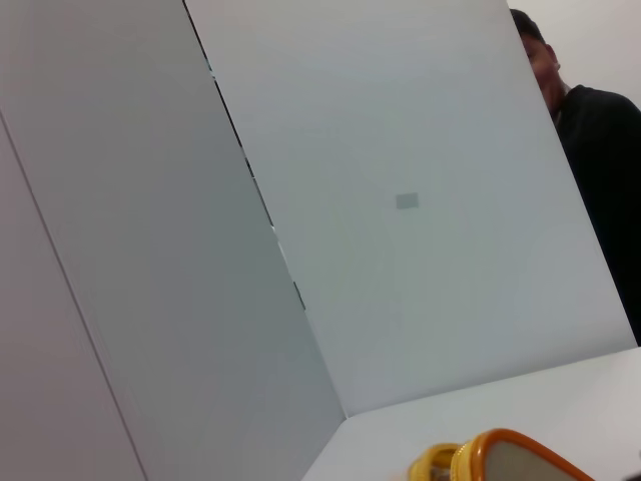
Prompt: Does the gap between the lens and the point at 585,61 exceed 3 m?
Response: no

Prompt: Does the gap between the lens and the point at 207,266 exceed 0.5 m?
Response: yes

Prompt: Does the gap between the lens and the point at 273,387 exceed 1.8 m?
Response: no

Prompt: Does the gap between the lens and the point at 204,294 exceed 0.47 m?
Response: yes

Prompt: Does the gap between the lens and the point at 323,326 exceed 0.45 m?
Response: yes

